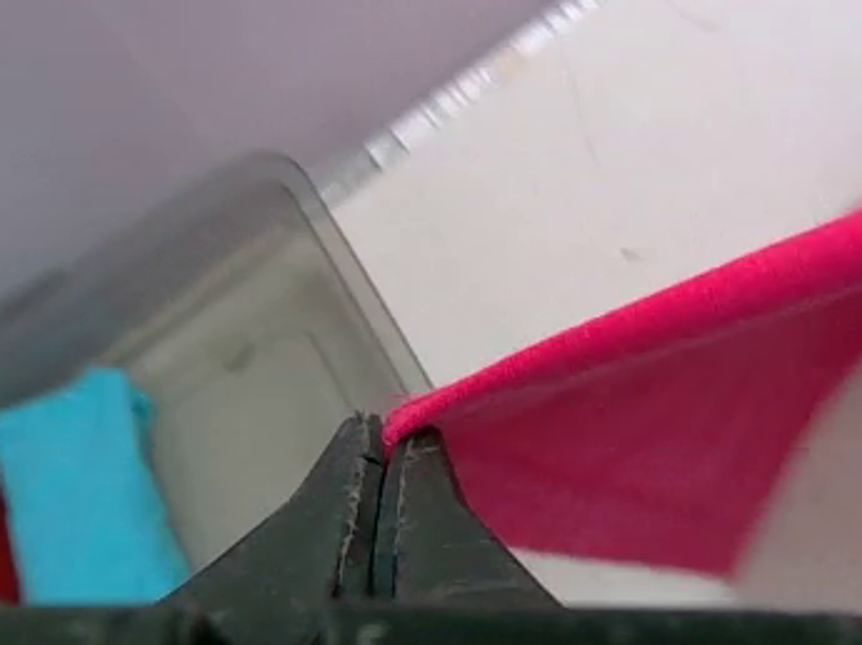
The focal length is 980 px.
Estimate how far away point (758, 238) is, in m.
0.58
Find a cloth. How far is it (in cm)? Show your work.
Position in the image: (91, 538)
Edge pixels: (8, 512), (154, 477)
Size in pixels = √((154 - 8)² + (512 - 477)²) = 150 px
True size ≈ 9.8 cm
Distance = focal length · true size / size in pixels = 980 · 9.8 / 150 = 64.0 cm
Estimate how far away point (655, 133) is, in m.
0.63
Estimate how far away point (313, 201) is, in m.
0.64
